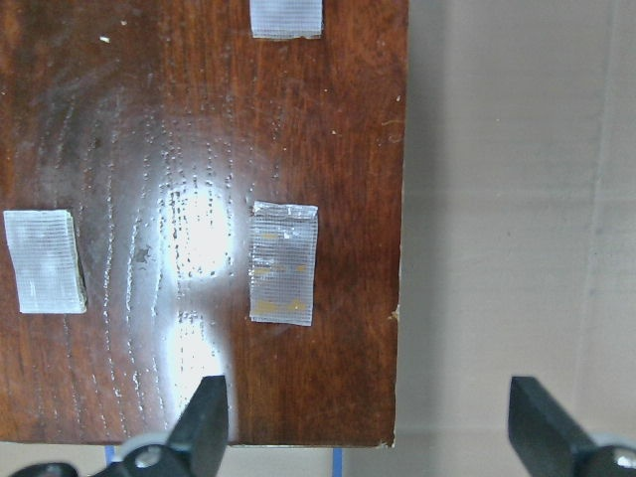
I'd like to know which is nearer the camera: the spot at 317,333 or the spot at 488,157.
the spot at 317,333
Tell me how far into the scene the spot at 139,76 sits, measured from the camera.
222 mm
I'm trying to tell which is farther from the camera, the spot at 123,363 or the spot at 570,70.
the spot at 570,70
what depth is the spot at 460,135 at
415 mm
